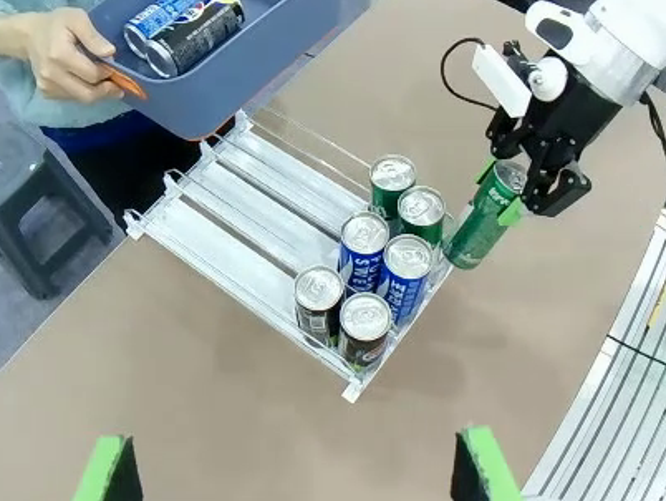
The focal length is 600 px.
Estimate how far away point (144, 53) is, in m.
0.635
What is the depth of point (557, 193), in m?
0.526
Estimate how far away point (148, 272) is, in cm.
76.4
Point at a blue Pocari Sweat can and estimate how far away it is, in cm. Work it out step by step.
Pixel: (406, 256)
Edge pixels: (382, 274), (425, 284)
Size in the image = sqrt((425 - 382)^2 + (284 - 274)^2) = 44 px
True size ≈ 4.6 cm
Distance = focal length * true size / size in the image = 600 * 4.6 / 44 = 62.7 cm
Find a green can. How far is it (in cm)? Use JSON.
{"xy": [481, 228], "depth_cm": 60.9}
